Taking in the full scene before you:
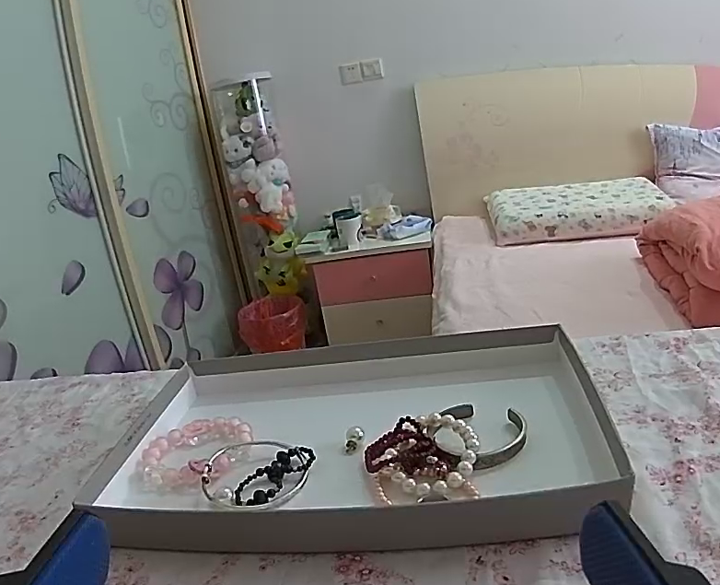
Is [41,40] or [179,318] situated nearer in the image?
[41,40]

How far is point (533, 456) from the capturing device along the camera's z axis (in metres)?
0.34

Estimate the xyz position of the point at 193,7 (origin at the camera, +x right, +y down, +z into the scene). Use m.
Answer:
(-0.708, -1.257, 2.188)

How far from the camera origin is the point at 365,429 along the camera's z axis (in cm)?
39.9

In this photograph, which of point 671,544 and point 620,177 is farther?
point 620,177

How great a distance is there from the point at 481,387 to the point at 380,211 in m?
1.84

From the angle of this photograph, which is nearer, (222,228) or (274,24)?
(274,24)

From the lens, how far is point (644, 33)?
1966mm

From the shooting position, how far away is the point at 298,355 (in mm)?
478

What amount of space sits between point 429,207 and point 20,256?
5.244 feet

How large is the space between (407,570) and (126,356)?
5.094 feet

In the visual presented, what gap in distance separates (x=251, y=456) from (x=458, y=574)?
0.604ft

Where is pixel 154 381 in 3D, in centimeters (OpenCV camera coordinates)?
(-21.1, 8.9, 55.1)

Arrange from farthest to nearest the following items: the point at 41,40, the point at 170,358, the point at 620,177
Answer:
the point at 620,177 → the point at 170,358 → the point at 41,40

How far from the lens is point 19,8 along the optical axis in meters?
1.21

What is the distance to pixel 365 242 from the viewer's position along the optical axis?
2.13 metres

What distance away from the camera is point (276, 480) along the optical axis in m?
0.35

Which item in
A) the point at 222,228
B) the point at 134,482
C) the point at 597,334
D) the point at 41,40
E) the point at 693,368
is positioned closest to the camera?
the point at 134,482

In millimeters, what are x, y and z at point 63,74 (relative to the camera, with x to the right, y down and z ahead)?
(-856, -659, 1415)

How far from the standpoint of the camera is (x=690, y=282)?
3.831 feet

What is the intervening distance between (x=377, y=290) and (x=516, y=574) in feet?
6.12

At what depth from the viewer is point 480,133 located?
7.047 ft

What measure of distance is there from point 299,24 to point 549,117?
1072 mm
